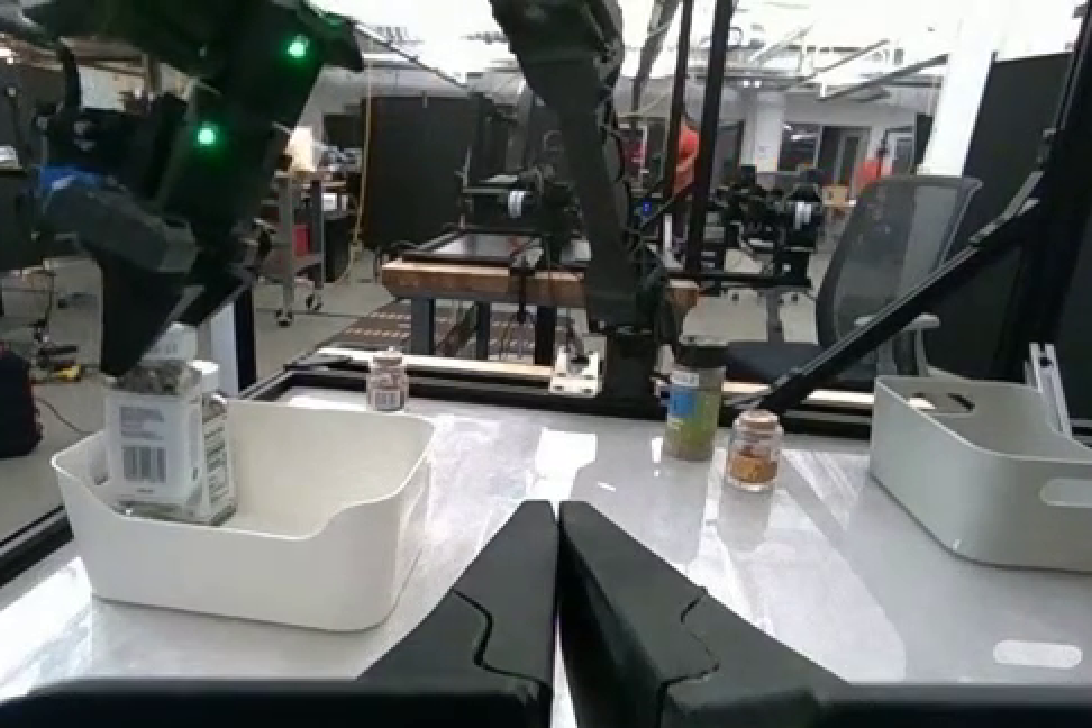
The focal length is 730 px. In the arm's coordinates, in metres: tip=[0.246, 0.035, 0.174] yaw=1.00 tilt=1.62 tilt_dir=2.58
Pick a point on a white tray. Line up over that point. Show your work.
White tray: at (302, 562)
Going straight down, the gripper lands: below the image
Offset right in the image ≈ -0.106 m
Offset up in the image ≈ 0.228 m
Image right, in the arm's axes = (cos(yaw), sin(yaw)) = (cos(1.00), sin(1.00)) = (0.540, 0.841)
Image up, in the arm's axes = (-sin(yaw), cos(yaw)) = (-0.841, 0.540)
Move = offset right × image right + offset up × image up = -0.106 × (0.540, 0.841) + 0.228 × (-0.841, 0.540) = (-0.249, 0.034) m
New position = tip + move = (0.246, 0.035) + (-0.249, 0.034) = (-0.003, 0.069) m
Length of the move = √((-0.249)² + 0.034²) = 0.251 m
Lined up already (within 0.02 m)? 0.251 ≥ 0.02, so no
